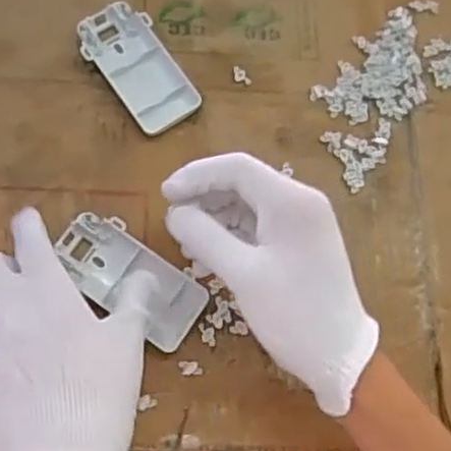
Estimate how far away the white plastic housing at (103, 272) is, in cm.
43.7
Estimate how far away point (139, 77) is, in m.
0.48
